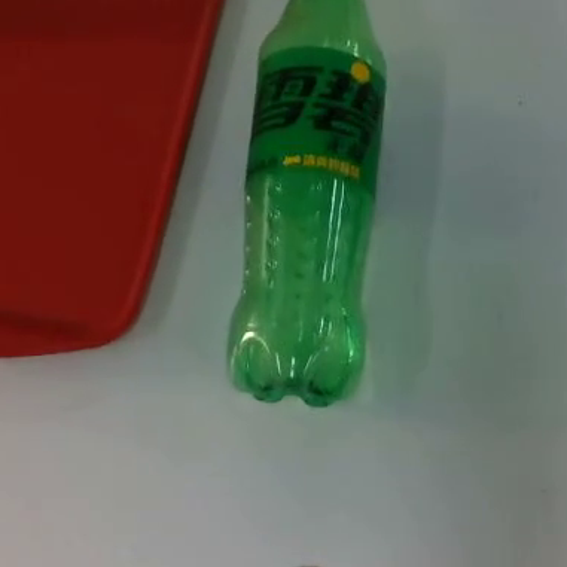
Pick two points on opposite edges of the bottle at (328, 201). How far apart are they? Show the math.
Real size ≈ 5.9 cm
Edge pixels: (246, 195), (374, 205)
Size in pixels = √((374 - 246)² + (205 - 195)²) = 128 px
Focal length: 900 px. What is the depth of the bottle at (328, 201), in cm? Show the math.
Depth = focal length · real size / size in pixels = 900 · 5.9 / 128 = 41.5 cm
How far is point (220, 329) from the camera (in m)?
0.449
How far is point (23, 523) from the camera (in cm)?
43.1
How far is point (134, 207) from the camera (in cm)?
45.8
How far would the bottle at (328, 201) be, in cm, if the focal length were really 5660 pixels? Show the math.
Depth = focal length · real size / size in pixels = 5660 · 5.9 / 128 = 260.9 cm
